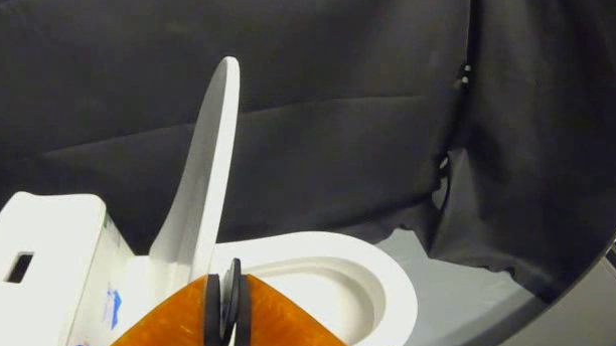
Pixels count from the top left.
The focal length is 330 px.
<question>If I'm looking through this camera, how far away is the spot at (137,88)?</question>
<answer>0.581 m.</answer>
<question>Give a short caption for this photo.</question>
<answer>Toilet with its lid raised</answer>
<question>How far from the camera would you say the spot at (18,297) is?</question>
<answer>0.242 m.</answer>
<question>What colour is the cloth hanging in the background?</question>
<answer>The cloth is black.</answer>
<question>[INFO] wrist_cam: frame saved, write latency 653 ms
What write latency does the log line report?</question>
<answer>653 ms</answer>
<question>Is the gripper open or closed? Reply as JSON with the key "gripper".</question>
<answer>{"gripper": "closed"}</answer>
<question>Need depth of the cistern located at (24,277) from the camera.</question>
<answer>0.271 m.</answer>
